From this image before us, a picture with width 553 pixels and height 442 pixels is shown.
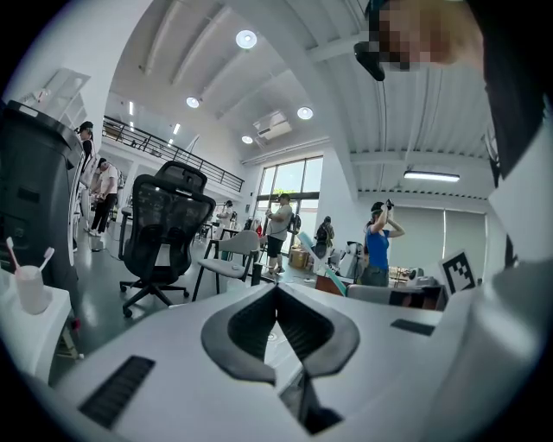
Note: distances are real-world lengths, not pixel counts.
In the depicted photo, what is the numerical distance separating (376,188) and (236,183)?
6.021 m

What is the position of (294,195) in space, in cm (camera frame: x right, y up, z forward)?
(74.6, 97.3, 515.5)

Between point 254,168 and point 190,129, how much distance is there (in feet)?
11.630

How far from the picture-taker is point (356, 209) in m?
3.623

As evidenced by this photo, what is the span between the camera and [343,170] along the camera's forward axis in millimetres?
2419

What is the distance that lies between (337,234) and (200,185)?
3934 millimetres

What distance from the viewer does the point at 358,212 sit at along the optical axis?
11.739 ft

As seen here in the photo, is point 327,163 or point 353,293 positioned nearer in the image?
point 353,293

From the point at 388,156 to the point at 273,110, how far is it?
4377 millimetres

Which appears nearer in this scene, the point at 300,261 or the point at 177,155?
the point at 300,261

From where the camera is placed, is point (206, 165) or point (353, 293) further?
point (206, 165)

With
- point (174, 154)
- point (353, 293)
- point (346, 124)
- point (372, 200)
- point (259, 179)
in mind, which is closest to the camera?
point (353, 293)

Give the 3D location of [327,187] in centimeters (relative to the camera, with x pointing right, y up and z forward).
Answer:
(177.3, 110.2, 425.1)

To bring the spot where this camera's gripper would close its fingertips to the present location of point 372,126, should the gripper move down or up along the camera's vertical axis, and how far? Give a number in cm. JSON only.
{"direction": "up", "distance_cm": 145.7}

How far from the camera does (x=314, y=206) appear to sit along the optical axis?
15.155 ft

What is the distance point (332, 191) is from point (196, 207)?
424.6 cm

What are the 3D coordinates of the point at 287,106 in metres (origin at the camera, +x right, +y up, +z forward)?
(0.415, 4.045, 3.772)

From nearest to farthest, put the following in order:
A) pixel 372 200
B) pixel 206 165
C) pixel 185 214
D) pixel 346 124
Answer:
pixel 185 214 < pixel 346 124 < pixel 372 200 < pixel 206 165

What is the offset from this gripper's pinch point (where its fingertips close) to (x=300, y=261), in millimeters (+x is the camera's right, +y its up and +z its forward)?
(714, -1174, 3574)

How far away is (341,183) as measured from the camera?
3.998 m

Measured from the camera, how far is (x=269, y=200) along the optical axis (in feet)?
19.241

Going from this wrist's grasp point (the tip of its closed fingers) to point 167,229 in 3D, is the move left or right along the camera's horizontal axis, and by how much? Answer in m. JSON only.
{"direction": "left", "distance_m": 0.706}

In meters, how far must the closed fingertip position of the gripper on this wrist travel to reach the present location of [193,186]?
0.816

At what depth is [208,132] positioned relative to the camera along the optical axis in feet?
15.852

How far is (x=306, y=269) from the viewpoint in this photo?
3.452 meters

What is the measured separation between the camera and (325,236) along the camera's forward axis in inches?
122.16

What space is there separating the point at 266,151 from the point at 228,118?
2.311 metres
